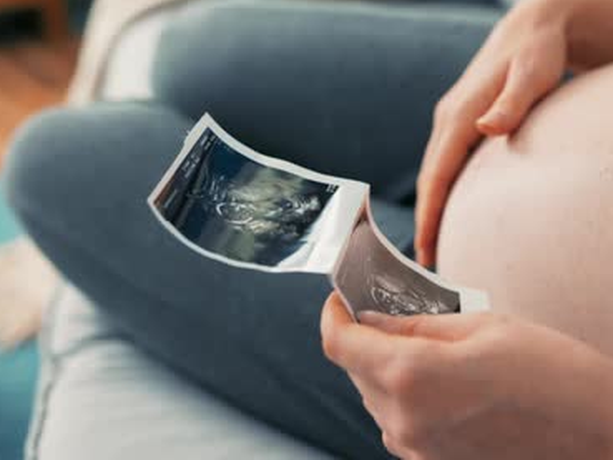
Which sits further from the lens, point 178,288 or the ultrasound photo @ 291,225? Point 178,288.
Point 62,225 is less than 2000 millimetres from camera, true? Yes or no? Yes.
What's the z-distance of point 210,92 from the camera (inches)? 42.0 inches.
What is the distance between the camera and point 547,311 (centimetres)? 84.9 centimetres.
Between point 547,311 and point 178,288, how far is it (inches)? 9.3 inches.
